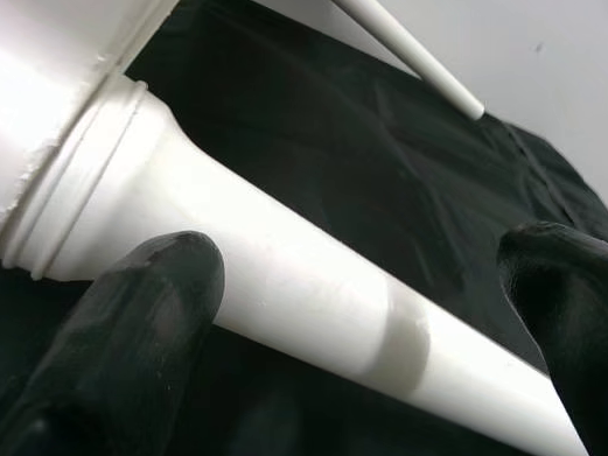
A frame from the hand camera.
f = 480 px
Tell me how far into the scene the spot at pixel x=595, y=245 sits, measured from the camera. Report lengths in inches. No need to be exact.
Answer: Approximately 3 in
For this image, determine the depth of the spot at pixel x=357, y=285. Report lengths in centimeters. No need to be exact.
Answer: Approximately 13 cm
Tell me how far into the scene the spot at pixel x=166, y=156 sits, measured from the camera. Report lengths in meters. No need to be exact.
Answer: Approximately 0.09 m
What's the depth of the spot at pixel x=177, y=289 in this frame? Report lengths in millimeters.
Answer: Approximately 75 mm
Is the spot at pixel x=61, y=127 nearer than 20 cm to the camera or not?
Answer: Yes
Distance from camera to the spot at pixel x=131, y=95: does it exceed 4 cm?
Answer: Yes
